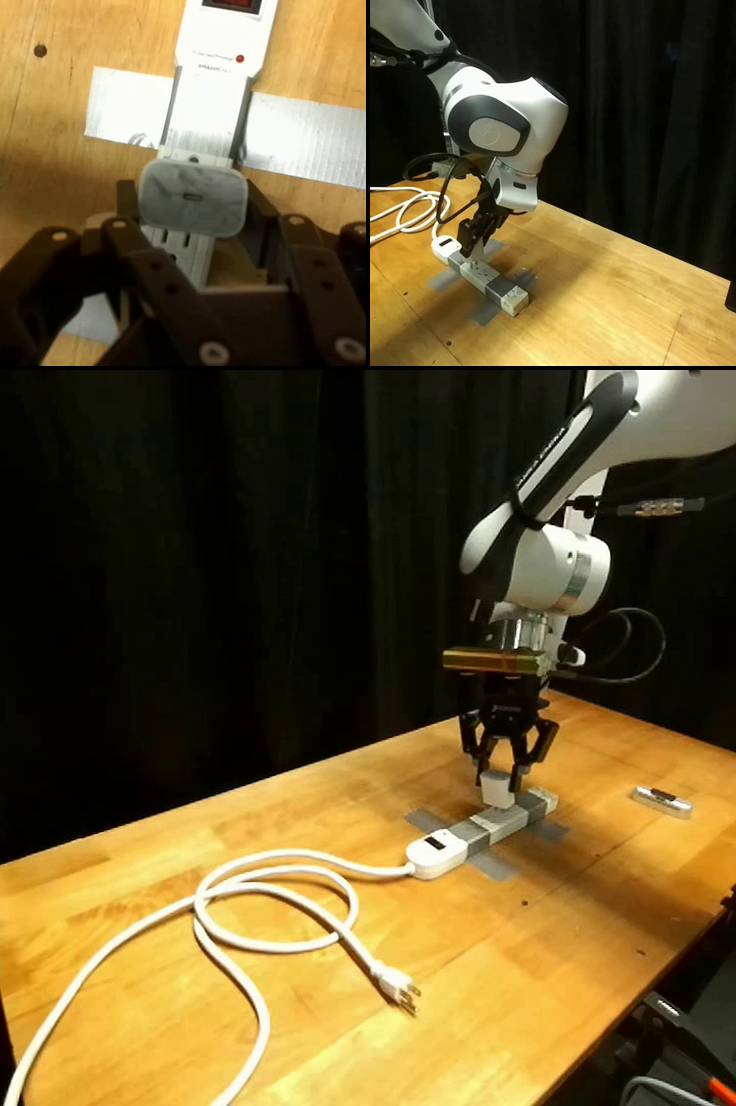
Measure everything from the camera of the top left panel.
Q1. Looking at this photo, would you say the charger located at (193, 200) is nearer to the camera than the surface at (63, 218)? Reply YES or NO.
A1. YES

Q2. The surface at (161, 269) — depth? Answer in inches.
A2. 3.6 in

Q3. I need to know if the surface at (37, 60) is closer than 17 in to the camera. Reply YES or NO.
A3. YES

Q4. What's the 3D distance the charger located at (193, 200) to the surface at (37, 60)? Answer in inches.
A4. 6.8 in

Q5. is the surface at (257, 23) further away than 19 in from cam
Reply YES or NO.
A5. NO

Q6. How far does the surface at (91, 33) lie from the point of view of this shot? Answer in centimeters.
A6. 25.2 cm

